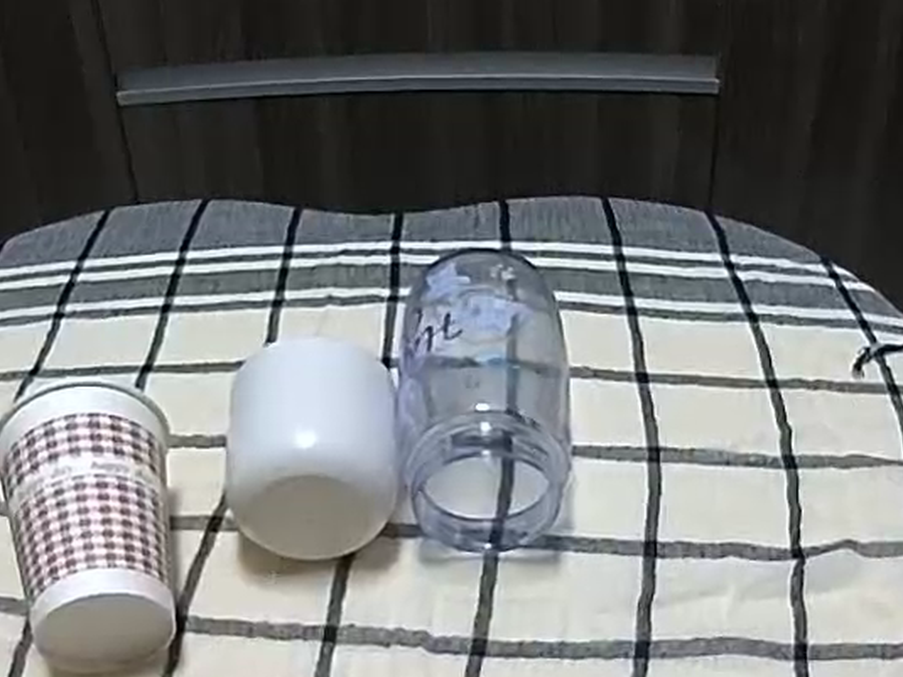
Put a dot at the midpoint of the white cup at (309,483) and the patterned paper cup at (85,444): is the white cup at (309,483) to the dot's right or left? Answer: right
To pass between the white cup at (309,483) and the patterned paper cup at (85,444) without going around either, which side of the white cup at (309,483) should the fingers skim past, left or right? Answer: left
